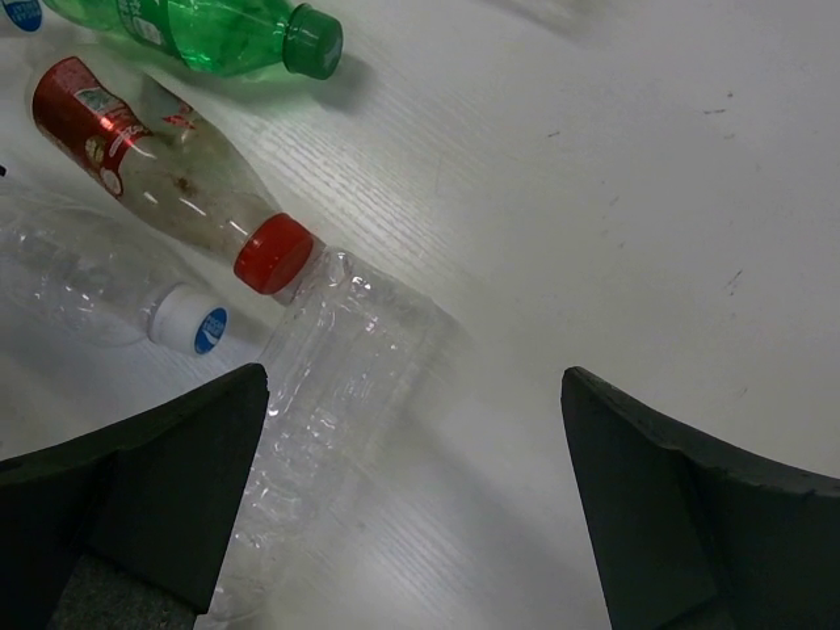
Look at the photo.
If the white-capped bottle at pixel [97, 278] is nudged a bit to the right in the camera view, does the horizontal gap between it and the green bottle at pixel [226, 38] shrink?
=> yes
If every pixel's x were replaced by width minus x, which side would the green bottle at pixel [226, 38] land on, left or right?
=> right
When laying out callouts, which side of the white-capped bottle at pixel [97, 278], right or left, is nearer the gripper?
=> right
